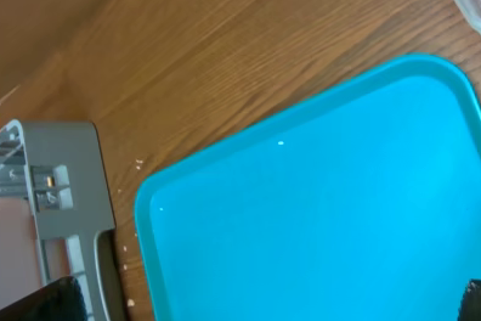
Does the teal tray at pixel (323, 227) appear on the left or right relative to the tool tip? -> right
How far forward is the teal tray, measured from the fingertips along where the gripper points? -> about 9.4 inches
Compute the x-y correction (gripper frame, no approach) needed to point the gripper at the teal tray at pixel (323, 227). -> right 1.9 inches / down 5.7 inches
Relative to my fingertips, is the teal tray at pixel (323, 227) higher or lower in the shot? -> higher
